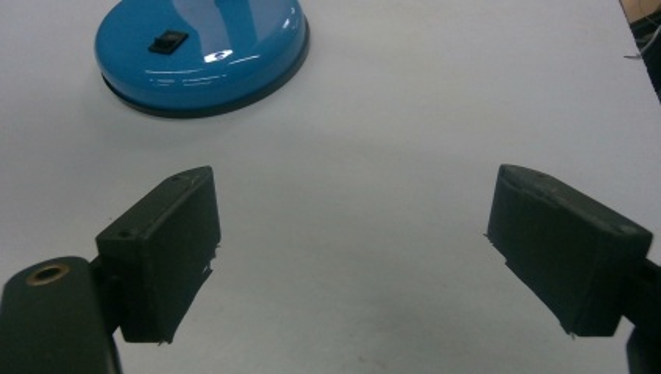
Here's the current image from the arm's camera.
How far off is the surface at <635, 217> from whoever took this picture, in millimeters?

Roughly 155 millimeters.

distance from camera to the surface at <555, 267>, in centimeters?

The surface at <555, 267> sits about 7.5 centimeters away.

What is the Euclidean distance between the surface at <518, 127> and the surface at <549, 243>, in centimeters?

Looks like 13.5 centimeters.

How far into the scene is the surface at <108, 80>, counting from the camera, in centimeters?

20.9 centimeters.

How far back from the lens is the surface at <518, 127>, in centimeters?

19.0 centimeters from the camera.

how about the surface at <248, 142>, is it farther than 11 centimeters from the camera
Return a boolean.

True

